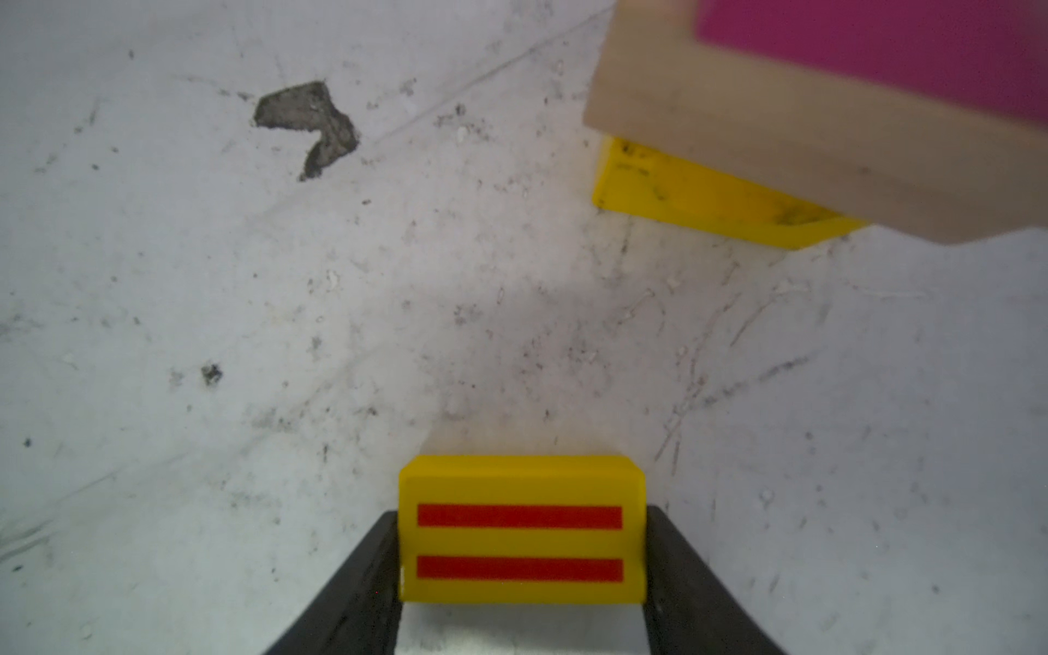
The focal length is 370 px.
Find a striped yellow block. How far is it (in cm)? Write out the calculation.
Position in the image: (514, 528)
Opposite edges: (398, 529), (644, 529)
Size in pixels = 644 - 398 = 246 px
Actual size: about 5.7 cm
Depth = focal length * actual size / size in pixels = 370 * 5.7 / 246 = 8.6 cm
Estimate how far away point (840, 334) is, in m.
0.100
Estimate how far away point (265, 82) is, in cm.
10.9
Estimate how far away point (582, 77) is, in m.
0.107
